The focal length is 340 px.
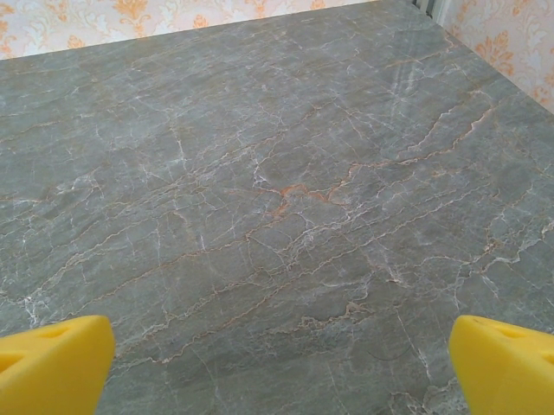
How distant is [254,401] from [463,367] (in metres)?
0.09

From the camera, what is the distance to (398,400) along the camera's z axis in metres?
0.14

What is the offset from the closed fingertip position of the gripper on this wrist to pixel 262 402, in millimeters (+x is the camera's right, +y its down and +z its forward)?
(-8, 48, 48)

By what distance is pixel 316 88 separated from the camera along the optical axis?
11.26 inches

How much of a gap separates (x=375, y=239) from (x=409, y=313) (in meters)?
0.04

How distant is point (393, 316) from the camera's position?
16.1cm

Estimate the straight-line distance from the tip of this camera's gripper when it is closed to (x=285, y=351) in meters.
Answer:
0.07

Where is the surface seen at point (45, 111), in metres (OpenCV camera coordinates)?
(-0.201, -0.079, 0.286)

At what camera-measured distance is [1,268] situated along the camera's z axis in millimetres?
190

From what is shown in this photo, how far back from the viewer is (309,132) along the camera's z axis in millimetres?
250

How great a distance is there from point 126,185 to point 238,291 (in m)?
0.11

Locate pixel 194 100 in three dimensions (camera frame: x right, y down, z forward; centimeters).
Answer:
(-7.3, -8.8, 28.4)

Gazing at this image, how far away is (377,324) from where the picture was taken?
6.26 inches

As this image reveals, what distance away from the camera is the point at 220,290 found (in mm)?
174

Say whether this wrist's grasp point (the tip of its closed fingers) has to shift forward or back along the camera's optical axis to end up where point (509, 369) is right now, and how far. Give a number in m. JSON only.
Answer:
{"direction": "back", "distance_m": 0.022}

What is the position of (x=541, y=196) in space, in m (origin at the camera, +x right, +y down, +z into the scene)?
(0.157, -0.005, 0.202)

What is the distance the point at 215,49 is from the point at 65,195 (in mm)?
206

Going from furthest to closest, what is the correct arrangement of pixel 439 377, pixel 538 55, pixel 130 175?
1. pixel 538 55
2. pixel 130 175
3. pixel 439 377

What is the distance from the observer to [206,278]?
179mm

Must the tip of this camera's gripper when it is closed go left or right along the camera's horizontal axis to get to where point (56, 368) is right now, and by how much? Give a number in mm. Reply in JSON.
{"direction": "left", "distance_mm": 49}

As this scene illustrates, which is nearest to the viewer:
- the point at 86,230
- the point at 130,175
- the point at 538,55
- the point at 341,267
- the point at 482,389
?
the point at 482,389

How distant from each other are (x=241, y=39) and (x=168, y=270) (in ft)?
0.88

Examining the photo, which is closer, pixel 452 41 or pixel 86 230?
pixel 86 230

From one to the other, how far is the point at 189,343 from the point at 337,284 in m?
0.08

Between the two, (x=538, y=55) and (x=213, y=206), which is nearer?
(x=213, y=206)

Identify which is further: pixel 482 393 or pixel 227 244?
pixel 227 244

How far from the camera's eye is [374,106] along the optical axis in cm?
26.6
